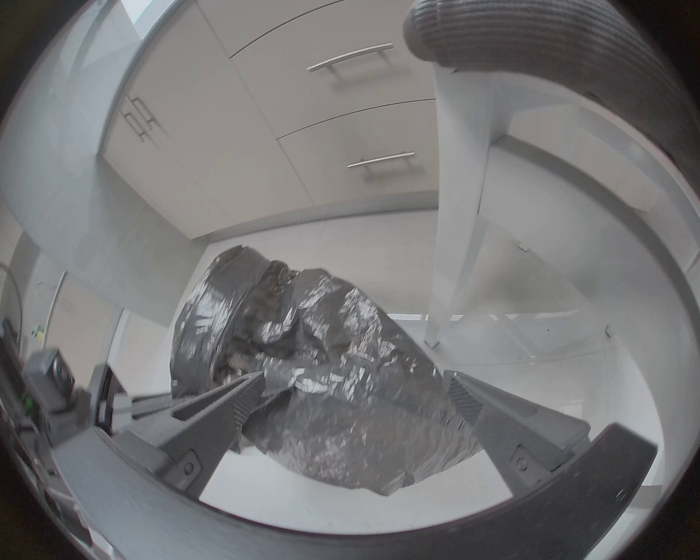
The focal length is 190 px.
depth of pixel (x=422, y=292)
Use centimetres.
Pixel (x=422, y=292) has a depth from the camera of 43.7 centimeters.
depth of pixel (x=493, y=280)
Use centimetres.
Pixel (x=493, y=280) has a depth from the camera of 39.1 centimeters.
depth of pixel (x=480, y=212)
Use centimetres.
Pixel (x=480, y=212) has a depth from the camera of 8.1 centimeters.
depth of pixel (x=439, y=265)
Use centimetres.
Pixel (x=439, y=265) has a depth from the camera of 15.1 centimeters.
